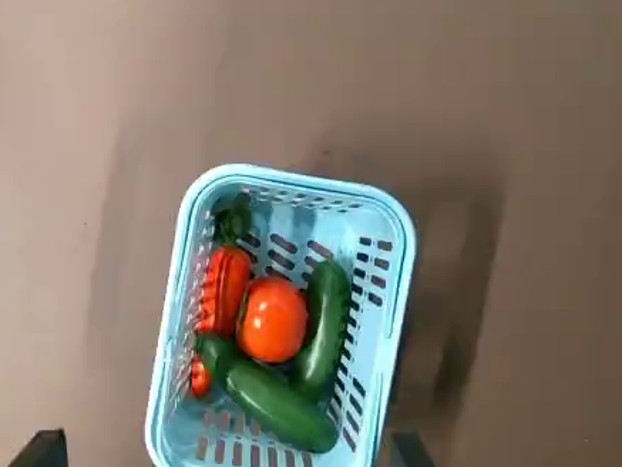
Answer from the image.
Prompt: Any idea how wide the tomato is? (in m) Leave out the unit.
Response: 0.065

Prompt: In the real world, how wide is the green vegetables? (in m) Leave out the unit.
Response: 0.045

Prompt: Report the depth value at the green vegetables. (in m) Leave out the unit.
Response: 0.532

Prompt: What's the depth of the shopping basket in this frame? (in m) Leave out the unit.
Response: 0.491

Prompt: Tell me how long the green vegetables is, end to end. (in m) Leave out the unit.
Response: 0.166

